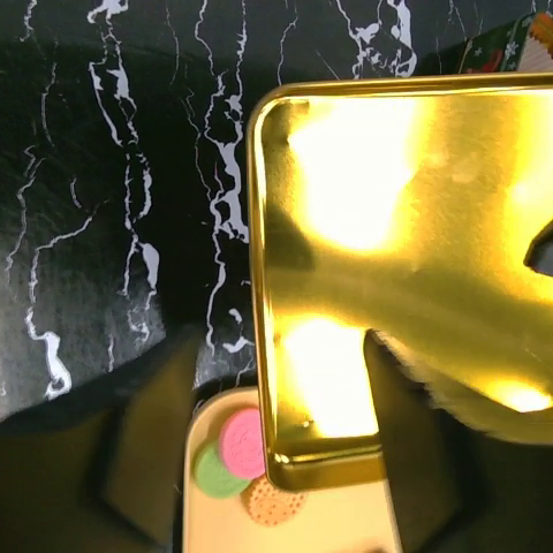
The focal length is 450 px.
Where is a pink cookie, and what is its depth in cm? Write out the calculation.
Location: (241, 438)
Endpoints: (237, 411), (244, 477)
Size in the image = √((244 − 237)² + (477 − 411)²) = 66 px
Physical size ≈ 4.2 cm
Distance from the camera = focal length × physical size ÷ size in the image = 450 × 4.2 ÷ 66 = 28.6 cm
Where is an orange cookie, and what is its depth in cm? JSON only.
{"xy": [269, 506], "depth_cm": 31.3}
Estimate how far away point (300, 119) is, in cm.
15.0
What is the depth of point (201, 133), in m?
0.267
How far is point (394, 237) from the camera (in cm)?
17.5
